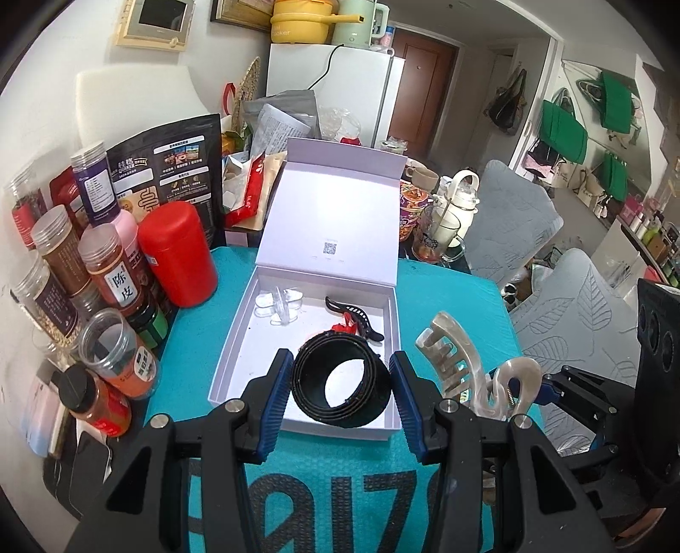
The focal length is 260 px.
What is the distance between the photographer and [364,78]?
0.734 meters

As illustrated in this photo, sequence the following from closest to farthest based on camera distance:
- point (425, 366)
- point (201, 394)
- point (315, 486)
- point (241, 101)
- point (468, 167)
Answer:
1. point (315, 486)
2. point (201, 394)
3. point (425, 366)
4. point (241, 101)
5. point (468, 167)

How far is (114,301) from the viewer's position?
24.2 cm

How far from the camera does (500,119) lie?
1448 millimetres

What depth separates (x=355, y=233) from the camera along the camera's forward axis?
41.9 centimetres

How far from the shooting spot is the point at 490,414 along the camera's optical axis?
107mm

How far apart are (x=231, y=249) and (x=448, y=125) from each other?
3.623 m

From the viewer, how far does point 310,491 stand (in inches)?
9.30

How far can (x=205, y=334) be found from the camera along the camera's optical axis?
0.358 meters

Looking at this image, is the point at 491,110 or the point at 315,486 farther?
the point at 491,110

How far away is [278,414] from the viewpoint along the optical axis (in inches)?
3.44

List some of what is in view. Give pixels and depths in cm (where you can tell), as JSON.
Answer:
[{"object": "box lid", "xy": [335, 221], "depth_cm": 42.2}, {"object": "red canister", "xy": [178, 252], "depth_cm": 31.0}, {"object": "black coiled ring", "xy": [342, 385]}, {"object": "black clip", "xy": [354, 317], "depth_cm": 39.6}, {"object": "clear clip", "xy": [278, 303]}, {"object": "open white box", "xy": [231, 345], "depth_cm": 31.7}]

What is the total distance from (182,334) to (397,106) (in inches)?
154.67

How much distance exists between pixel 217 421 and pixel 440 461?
2.77 inches

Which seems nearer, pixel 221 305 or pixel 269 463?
pixel 269 463

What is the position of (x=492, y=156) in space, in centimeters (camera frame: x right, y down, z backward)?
(135.7, -116.0, -179.4)

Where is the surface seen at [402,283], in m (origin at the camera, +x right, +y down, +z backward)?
(0.120, -0.008, -0.478)

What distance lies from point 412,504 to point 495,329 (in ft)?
1.144
